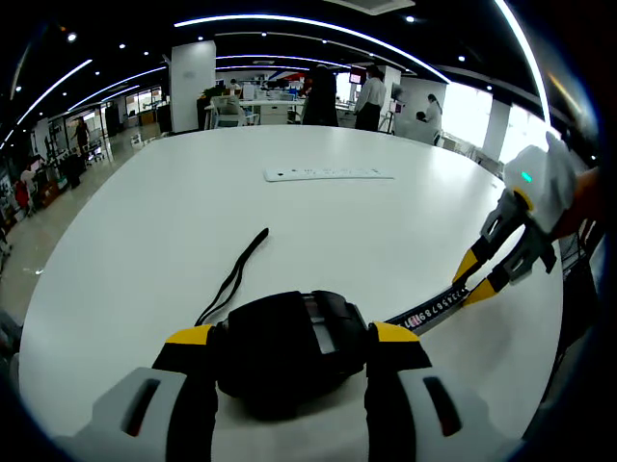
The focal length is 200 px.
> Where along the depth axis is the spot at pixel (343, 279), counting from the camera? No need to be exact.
20 cm.
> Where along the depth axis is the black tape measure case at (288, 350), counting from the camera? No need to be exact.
7 cm.
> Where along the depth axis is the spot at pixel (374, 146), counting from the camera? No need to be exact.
68 cm.
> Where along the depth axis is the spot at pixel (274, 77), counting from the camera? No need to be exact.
497 cm.
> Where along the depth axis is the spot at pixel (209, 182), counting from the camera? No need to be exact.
34 cm.
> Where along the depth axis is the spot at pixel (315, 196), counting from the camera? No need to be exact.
32 cm.
